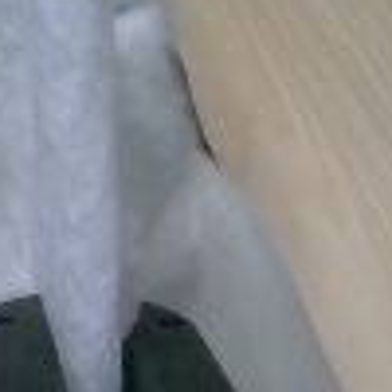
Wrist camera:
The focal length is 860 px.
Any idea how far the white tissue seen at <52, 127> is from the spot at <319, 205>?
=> 21.9 centimeters.
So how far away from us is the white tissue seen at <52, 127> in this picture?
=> 9.0 centimeters.
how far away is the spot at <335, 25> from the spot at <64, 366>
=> 27.6 centimeters.
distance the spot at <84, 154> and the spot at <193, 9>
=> 26.5 centimeters.
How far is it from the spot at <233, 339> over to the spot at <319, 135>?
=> 20.7 centimeters.
